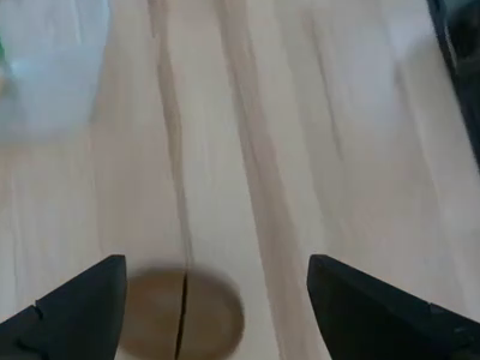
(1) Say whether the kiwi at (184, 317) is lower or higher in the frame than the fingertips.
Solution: lower
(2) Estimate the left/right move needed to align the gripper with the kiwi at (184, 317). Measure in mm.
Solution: 11 to the left
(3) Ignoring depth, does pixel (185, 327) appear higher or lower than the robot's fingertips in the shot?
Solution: lower
